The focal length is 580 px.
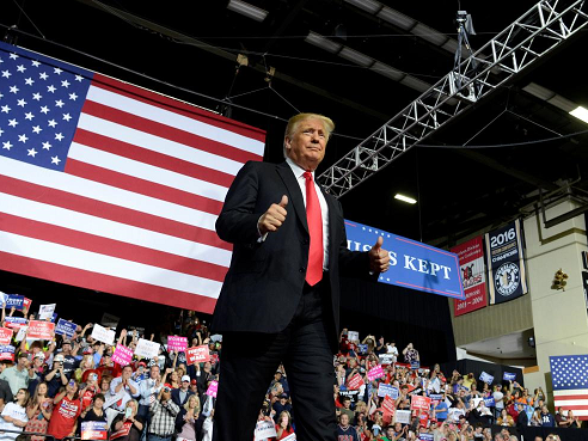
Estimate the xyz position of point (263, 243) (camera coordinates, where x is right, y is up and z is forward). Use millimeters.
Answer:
(-79, -59, 1493)

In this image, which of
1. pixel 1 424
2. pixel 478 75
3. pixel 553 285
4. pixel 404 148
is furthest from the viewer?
pixel 553 285

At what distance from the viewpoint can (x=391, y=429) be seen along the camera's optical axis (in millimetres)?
7832

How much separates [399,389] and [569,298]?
4874 millimetres

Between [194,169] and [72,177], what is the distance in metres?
1.26

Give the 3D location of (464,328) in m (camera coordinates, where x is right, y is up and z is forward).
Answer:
(4.31, -2.72, 14.61)

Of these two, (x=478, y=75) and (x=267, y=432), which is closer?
(x=267, y=432)

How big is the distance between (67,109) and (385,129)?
4450mm

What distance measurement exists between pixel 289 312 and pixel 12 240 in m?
4.63

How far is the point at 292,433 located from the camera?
21.5 ft

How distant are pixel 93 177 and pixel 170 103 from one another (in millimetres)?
1329

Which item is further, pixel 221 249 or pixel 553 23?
pixel 553 23

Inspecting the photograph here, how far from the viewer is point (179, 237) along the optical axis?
5863mm

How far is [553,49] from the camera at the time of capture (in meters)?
6.68

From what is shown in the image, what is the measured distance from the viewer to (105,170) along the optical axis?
233 inches

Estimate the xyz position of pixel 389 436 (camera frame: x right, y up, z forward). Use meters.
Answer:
(1.29, -2.93, 7.81)

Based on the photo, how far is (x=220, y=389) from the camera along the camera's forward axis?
143cm

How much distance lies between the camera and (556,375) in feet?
35.2

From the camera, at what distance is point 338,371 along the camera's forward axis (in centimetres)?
926

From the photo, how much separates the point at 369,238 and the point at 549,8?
370cm

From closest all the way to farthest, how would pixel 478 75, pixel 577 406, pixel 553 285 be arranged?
pixel 478 75, pixel 577 406, pixel 553 285

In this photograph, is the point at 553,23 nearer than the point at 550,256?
Yes

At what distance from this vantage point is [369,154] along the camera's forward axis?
8.75 meters
